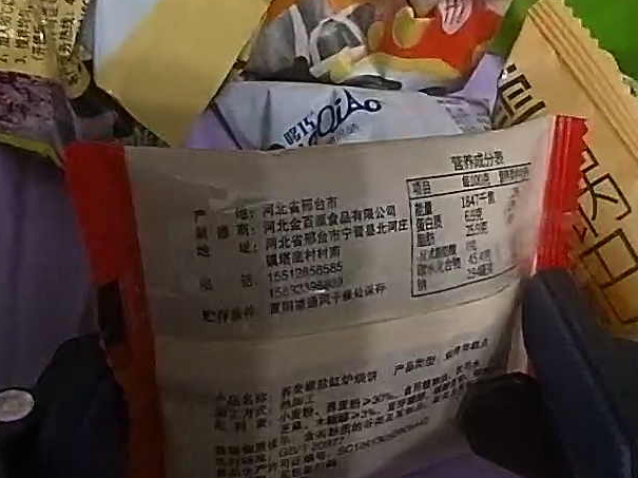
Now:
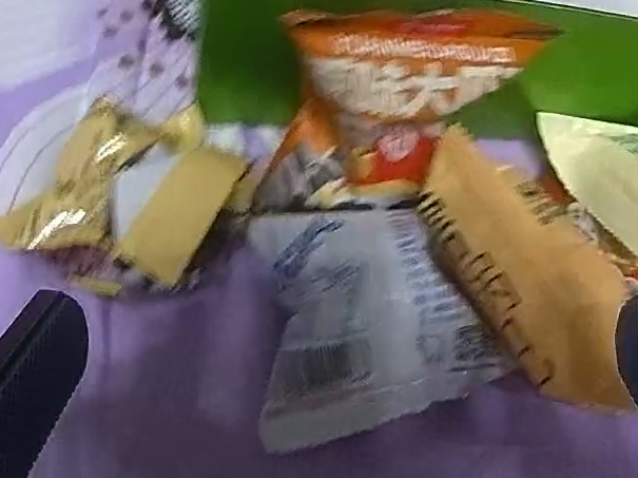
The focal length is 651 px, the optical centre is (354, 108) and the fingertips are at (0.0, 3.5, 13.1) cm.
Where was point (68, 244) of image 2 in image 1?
out of view
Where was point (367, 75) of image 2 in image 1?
out of view
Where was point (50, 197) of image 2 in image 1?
out of view
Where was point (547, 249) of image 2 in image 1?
out of view
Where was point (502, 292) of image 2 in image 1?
[609, 198]
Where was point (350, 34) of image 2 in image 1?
out of view
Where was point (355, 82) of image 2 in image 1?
out of view
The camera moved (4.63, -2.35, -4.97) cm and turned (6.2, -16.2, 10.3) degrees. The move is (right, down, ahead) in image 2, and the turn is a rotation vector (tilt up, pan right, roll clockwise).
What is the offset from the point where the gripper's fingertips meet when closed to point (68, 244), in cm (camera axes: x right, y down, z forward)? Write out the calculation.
Same point in image 1: out of view, so can't triangulate
Depth by eye ≈ 16.7 cm
Right of the camera ≈ -8.0 cm
Down from the camera ≈ 3.8 cm
Offset = (right, down, depth) - fingertips = (-8.0, 3.8, 16.7) - (0.0, 3.5, 13.1) = (-8.0, 0.3, 3.6) cm
Is that point where the fingertips would close? no
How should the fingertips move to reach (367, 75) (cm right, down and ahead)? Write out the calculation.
Same point in image 1: out of view, so can't triangulate
Depth by eye ≈ 16.5 cm
Right of the camera = (x - centre x) · depth / focal length = (367 - 354) · 16.5 / 651 = 0.3 cm
Down from the camera = (y - centre y) · depth / focal length = (75 - 108) · 16.5 / 651 = -0.8 cm
Offset = (right, down, depth) - fingertips = (0.3, -0.8, 16.5) - (0.0, 3.5, 13.1) = (0.3, -4.3, 3.4) cm
Is that point where the fingertips would close? no
